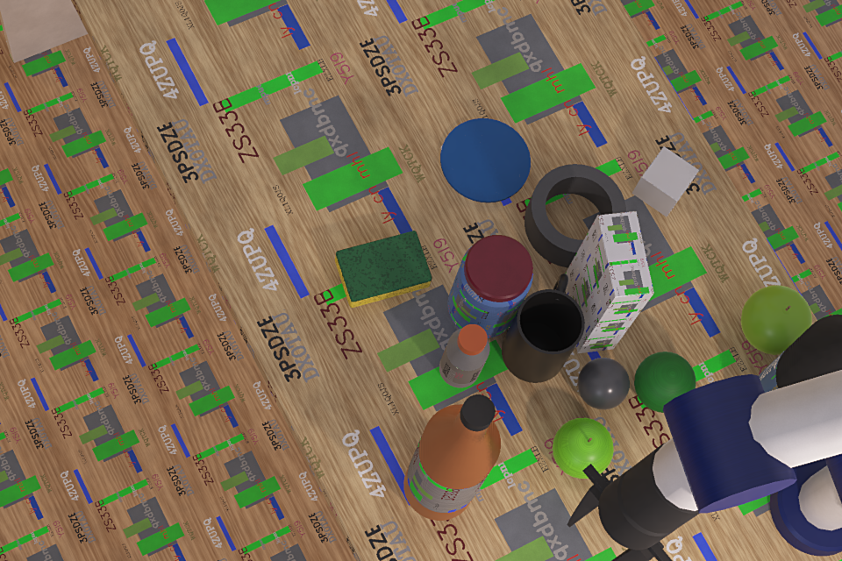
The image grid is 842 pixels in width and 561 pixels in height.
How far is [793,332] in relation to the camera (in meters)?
1.780

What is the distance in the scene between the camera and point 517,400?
1.787 metres

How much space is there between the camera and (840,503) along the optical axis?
1651 millimetres

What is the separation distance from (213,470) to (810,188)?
117.5cm

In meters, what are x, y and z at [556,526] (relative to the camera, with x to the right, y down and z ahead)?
(0.145, 0.263, 1.744)

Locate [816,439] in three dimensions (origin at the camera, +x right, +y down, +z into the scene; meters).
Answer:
(0.301, 0.121, 1.244)

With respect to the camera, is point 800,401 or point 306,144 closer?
point 800,401

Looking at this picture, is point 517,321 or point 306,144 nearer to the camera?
point 517,321

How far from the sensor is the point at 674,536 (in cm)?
175.4

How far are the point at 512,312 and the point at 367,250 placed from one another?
0.181 meters

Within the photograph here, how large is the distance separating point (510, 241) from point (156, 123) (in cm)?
44.2

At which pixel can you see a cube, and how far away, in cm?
(665, 181), 184.3 cm

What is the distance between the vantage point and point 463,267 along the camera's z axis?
171.0 centimetres

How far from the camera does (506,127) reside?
6.215 ft

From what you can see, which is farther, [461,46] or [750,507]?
[461,46]

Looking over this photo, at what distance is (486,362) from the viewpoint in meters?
1.798

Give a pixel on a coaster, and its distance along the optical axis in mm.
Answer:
(485, 160), 1877 mm

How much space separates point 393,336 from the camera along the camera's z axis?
179.7 cm

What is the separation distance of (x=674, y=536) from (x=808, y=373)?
27.2 centimetres
